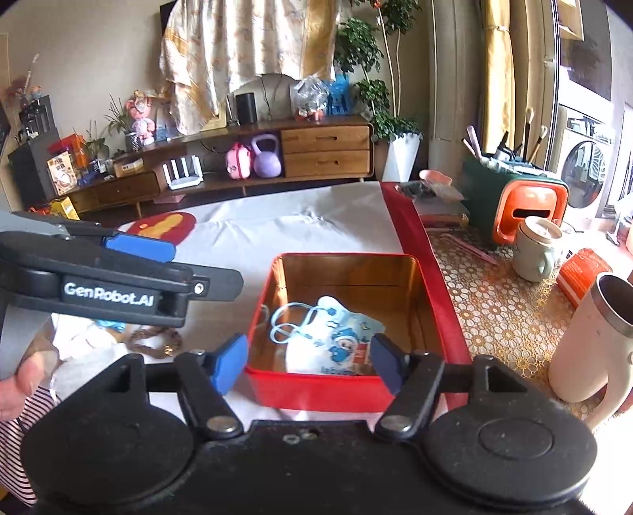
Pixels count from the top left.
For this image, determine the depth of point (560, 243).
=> 0.315 m.
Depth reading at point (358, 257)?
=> Roughly 0.359 m.
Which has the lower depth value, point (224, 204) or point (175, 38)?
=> It looks like point (224, 204) is nearer.
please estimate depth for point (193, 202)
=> Somewhere near 1.847 m.
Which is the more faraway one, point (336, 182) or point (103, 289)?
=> Point (336, 182) lies farther out.
